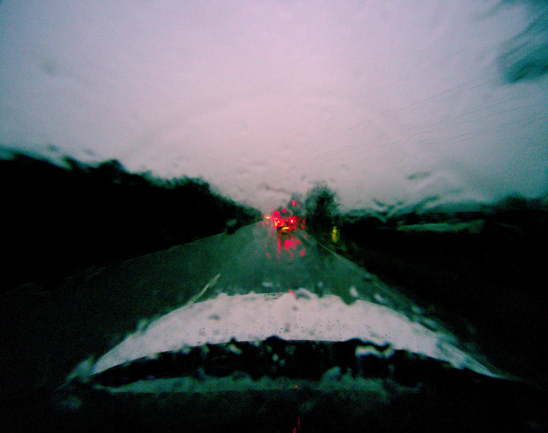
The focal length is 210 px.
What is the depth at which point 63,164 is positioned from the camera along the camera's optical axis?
11129 mm

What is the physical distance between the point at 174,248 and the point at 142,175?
851cm

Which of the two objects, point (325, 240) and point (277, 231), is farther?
point (277, 231)

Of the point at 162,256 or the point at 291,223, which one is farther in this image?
the point at 291,223

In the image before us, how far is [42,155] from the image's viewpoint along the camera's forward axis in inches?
391

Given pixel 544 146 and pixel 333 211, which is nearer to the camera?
pixel 544 146

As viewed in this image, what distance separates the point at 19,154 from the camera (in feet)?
32.8

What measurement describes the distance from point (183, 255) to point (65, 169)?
880cm

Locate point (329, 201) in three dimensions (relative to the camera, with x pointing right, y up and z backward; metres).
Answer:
(8.36, 2.23, -33.19)

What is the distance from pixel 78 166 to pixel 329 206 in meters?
29.4

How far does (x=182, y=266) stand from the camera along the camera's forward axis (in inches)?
258

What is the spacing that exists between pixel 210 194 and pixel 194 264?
2561cm

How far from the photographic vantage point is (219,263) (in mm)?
6691

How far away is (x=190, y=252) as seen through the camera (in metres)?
8.91

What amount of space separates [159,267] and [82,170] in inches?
396

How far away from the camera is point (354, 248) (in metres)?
9.21

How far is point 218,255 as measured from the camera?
841 centimetres

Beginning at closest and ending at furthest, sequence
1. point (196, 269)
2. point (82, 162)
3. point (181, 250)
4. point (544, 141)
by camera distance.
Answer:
1. point (196, 269)
2. point (181, 250)
3. point (82, 162)
4. point (544, 141)

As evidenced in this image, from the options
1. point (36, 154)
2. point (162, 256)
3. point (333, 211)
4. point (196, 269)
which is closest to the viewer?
point (196, 269)

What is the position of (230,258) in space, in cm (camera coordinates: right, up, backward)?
(-183, -162, -787)

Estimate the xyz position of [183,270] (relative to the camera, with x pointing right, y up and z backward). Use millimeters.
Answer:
(-2781, -1613, -6050)

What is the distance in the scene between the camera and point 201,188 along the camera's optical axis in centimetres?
2786

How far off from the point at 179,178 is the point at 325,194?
71.9 feet
